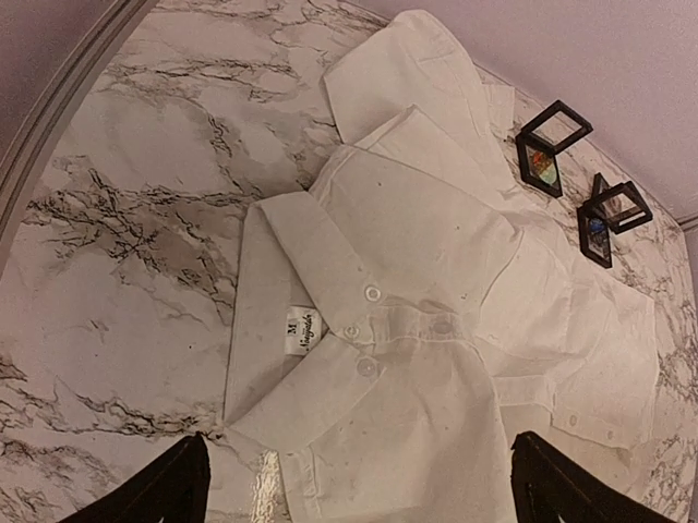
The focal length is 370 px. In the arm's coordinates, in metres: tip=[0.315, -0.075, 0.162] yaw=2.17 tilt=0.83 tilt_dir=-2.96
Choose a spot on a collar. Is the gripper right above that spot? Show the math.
Collar: pixel (286, 327)
Where the gripper would land: (270, 415)
Error right in the image ≈ 0.012 m
Error up in the image ≈ 0.060 m
Image right, in the arm's axes = (cos(yaw), sin(yaw)) = (cos(2.17), sin(2.17)) = (-0.564, 0.826)
Image up, in the arm's axes = (-sin(yaw), cos(yaw)) = (-0.826, -0.564)
Move = error right × image right + error up × image up = 0.012 × (-0.564, 0.826) + 0.060 × (-0.826, -0.564) = (-0.056, -0.024) m
Goal = tip + move = (0.315, -0.075) + (-0.056, -0.024) = (0.259, -0.099) m
Distance to move = √((-0.056)² + (-0.024)²) = 0.061 m
Lined up (within 0.02 m)? 0.061 ≥ 0.02, so no
